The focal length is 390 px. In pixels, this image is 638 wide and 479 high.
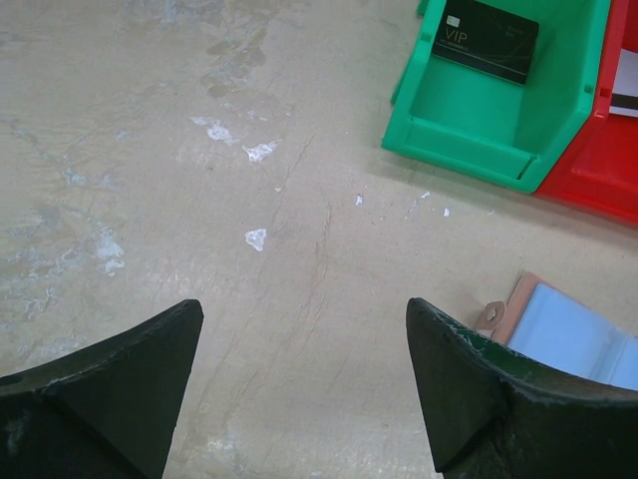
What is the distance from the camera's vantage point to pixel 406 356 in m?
0.289

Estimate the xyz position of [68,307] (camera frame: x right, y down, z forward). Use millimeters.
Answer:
(-184, 47, 276)

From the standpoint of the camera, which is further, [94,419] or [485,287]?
[485,287]

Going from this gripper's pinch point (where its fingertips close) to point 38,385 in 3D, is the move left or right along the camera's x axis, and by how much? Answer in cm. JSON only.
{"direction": "left", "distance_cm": 4.2}

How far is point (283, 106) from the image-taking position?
1.033ft

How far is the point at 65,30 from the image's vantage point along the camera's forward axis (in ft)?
1.023

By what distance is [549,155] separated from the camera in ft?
0.884

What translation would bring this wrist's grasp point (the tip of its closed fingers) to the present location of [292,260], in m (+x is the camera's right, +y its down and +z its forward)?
(-0.016, -0.011, 0.146)

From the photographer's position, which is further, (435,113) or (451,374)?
(435,113)

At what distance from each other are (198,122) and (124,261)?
0.122 m

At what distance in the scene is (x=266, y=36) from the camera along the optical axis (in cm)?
32.5

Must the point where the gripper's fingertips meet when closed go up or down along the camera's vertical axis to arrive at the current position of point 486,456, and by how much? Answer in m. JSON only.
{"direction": "down", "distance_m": 0.019}

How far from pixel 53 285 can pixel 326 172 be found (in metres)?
0.219

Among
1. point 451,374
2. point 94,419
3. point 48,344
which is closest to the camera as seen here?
point 94,419

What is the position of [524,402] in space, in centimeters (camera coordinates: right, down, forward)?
(3.3, 2.6, 6.4)

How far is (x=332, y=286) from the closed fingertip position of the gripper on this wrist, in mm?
146

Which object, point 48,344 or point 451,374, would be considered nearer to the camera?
point 451,374

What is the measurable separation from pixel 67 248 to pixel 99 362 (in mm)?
245

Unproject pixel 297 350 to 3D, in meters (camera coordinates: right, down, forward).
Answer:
(-0.019, 0.079, 0.284)

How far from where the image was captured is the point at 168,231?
0.291 meters

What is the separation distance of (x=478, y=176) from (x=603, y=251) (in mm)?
129

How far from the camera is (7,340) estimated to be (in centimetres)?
27.0

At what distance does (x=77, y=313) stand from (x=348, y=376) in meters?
0.201

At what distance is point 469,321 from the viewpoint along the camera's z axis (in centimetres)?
29.7

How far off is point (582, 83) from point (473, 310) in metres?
0.173

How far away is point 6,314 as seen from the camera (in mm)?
272

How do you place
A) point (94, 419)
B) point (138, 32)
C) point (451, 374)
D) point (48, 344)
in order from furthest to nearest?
point (138, 32), point (48, 344), point (451, 374), point (94, 419)
